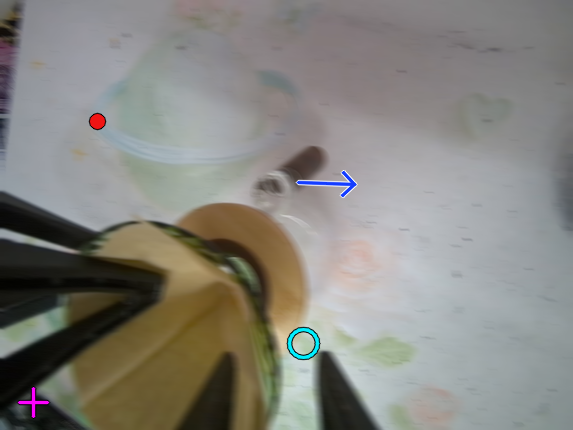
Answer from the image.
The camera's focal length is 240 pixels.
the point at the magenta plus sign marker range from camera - 35 centimeters
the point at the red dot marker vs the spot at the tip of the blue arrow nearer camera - The spot at the tip of the blue arrow
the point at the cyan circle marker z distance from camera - 26 centimeters
